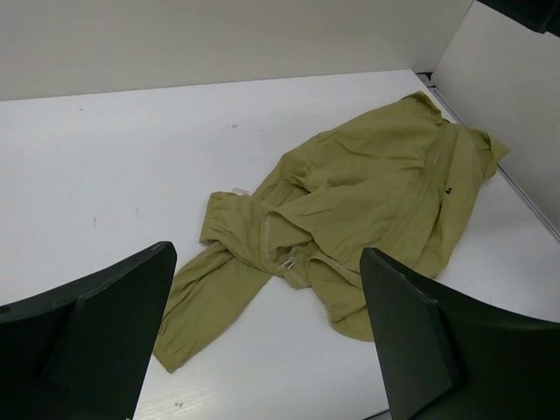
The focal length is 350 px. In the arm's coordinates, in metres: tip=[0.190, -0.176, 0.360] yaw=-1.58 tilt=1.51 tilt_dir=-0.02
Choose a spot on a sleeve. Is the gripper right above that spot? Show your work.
Sleeve: pixel (206, 297)
Spot straight below the gripper: (229, 387)
Offset right in the image: about -0.043 m
Offset up in the image: about 0.111 m
Image right, in the arm's axes = (cos(yaw), sin(yaw)) = (cos(-1.58), sin(-1.58)) = (-0.009, -1.000)
Image up, in the arm's axes = (-sin(yaw), cos(yaw)) = (1.000, -0.009)
Move = offset right * image right + offset up * image up = -0.043 * (-0.009, -1.000) + 0.111 * (1.000, -0.009) = (0.111, 0.042) m
Goal = tip + move = (0.190, -0.176) + (0.111, 0.042) = (0.301, -0.134) m
Length of the move = sqrt(0.111^2 + 0.042^2) = 0.119 m
Lined up (within 0.02 m)? 0.119 >= 0.02, so no
